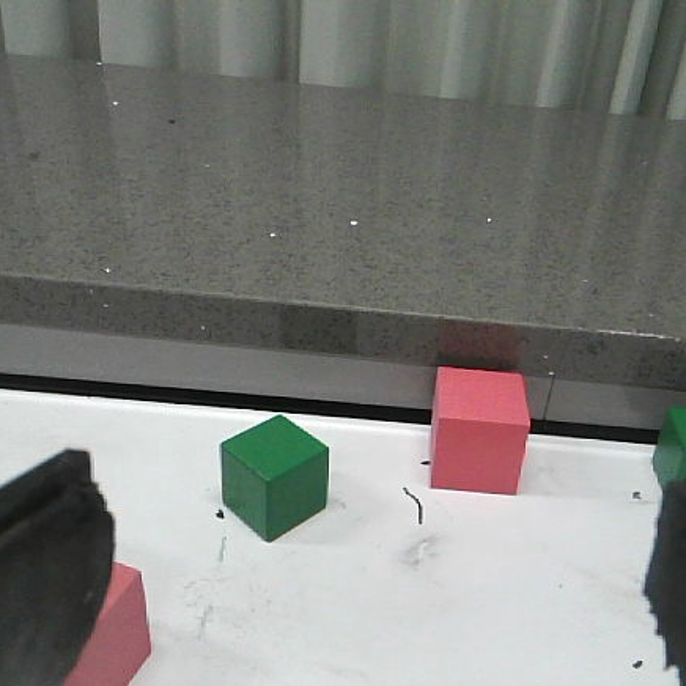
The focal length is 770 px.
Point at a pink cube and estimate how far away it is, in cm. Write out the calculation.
Position in the image: (480, 405)
Edges: (474, 489), (485, 372)
Size in the image = sqrt((485 - 474)**2 + (489 - 372)**2) = 118 px
True size ~ 8.0 cm
Depth = focal length * true size / size in the image = 770 * 8.0 / 118 = 52.2 cm
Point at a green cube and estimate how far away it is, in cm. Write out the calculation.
Position in the image: (274, 464)
Edges: (225, 504), (323, 444)
Size in the image = sqrt((323 - 225)**2 + (504 - 444)**2) = 115 px
True size ~ 7.4 cm
Depth = focal length * true size / size in the image = 770 * 7.4 / 115 = 49.5 cm
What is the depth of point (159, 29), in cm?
104.8
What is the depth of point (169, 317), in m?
0.54
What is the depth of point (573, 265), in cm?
62.1
